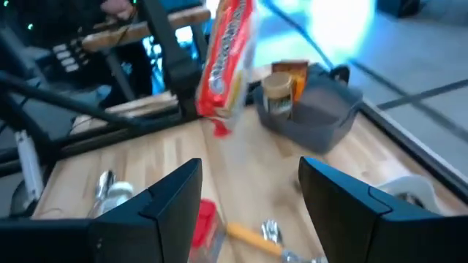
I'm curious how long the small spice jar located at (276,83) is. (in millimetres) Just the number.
92
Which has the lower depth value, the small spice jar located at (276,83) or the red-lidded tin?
red-lidded tin
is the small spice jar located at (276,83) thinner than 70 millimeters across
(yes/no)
yes
